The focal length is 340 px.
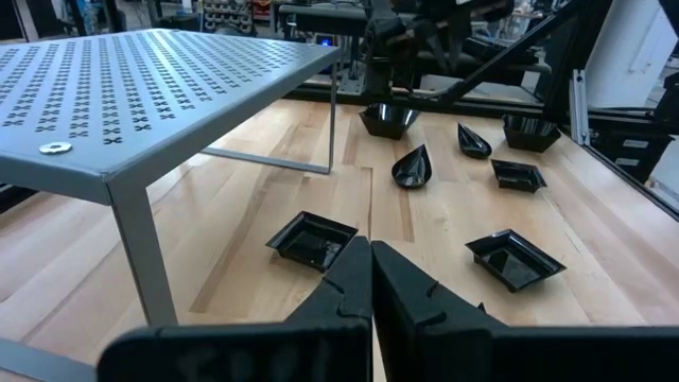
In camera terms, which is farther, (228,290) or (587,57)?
(587,57)

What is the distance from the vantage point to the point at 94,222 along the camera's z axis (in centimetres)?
34.7

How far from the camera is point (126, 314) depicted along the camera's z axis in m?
0.257

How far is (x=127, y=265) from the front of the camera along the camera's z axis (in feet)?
0.984

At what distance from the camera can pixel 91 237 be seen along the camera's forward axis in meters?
0.329

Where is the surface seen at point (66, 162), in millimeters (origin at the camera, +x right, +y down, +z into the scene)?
(-97, -11, 120)

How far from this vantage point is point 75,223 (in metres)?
0.344

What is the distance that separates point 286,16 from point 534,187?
3.751 ft

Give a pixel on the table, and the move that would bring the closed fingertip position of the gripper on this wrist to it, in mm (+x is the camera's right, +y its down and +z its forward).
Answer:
(387,218), offset (40, 7, 274)

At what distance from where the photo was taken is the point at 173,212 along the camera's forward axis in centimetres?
36.7

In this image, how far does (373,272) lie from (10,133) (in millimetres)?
161

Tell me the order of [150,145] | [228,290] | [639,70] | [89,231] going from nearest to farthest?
1. [150,145]
2. [228,290]
3. [89,231]
4. [639,70]

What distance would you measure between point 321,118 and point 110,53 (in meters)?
0.405

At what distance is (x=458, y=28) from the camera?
0.463 metres

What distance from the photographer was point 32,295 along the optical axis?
0.878ft

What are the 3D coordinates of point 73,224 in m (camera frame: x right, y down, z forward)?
(-0.270, 0.030, 0.342)

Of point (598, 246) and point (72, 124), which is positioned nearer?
point (72, 124)

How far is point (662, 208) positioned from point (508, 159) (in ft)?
0.654
